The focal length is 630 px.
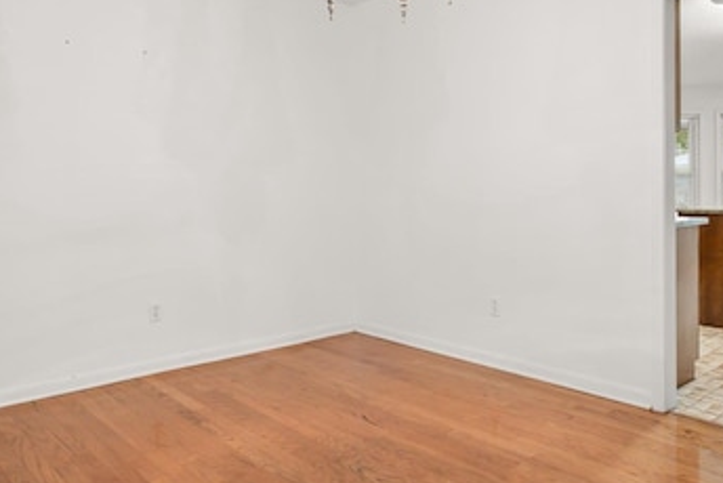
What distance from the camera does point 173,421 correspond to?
3.31 m

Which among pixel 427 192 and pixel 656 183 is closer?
pixel 656 183

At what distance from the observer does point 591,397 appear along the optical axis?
12.0ft

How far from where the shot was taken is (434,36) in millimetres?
4453

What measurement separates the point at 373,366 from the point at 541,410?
1208 millimetres

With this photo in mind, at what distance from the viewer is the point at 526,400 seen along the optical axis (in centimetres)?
361

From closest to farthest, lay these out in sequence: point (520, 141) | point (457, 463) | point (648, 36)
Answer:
1. point (457, 463)
2. point (648, 36)
3. point (520, 141)

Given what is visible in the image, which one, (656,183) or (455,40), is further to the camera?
(455,40)

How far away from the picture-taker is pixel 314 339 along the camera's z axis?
4976 mm

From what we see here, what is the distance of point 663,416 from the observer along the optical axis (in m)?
3.35

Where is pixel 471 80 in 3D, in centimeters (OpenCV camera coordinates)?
(75, -110, 423)

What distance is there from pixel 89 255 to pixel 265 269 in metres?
1.30

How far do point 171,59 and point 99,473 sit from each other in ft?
8.44

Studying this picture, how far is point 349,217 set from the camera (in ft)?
16.9

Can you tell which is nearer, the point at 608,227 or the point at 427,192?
the point at 608,227

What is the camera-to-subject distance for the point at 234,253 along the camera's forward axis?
4.51 meters

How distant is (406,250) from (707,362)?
2.17 metres

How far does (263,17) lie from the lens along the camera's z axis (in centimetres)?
454

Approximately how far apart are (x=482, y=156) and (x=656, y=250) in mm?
1274

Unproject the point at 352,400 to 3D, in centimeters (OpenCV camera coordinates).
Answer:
(-6, 88, 363)

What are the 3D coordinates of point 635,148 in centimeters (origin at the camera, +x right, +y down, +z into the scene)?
(149, -52, 343)

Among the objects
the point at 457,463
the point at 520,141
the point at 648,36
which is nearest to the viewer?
the point at 457,463

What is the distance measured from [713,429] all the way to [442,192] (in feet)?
7.08
